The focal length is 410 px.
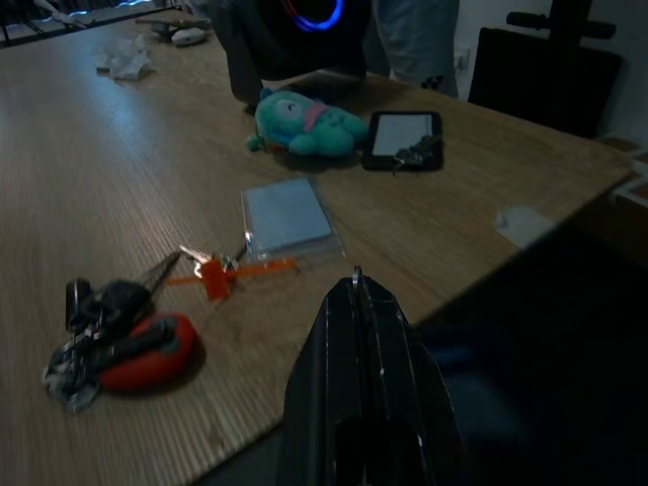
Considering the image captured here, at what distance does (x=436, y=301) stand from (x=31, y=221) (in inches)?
12.83

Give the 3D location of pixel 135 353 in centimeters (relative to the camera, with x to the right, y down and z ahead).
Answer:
(-9.7, 5.7, 20.4)

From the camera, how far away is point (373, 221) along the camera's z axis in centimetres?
28.8

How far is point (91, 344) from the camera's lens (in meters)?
0.211

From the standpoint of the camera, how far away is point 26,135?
19.02 inches

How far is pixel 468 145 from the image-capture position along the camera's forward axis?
14.15 inches

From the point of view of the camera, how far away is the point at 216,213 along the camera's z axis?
0.317 meters

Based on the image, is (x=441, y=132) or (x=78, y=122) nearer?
(x=441, y=132)

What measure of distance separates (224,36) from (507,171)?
1.016 feet

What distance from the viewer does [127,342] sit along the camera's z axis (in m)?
0.207

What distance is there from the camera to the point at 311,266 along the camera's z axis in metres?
0.257

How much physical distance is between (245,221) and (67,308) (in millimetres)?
124

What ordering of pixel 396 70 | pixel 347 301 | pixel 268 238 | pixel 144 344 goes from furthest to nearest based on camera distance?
pixel 396 70, pixel 268 238, pixel 144 344, pixel 347 301

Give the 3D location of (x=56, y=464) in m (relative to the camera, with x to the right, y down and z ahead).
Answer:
(-0.120, 0.098, 0.179)

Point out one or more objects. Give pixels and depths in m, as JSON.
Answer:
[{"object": "pale card", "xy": [287, 217], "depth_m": 0.300}, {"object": "red fob", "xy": [152, 370], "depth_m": 0.201}, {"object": "orange-tagged key", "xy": [218, 271], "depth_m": 0.250}]

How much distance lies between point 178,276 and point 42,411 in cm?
9.9

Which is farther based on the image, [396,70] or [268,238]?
[396,70]

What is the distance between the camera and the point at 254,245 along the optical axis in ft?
0.921
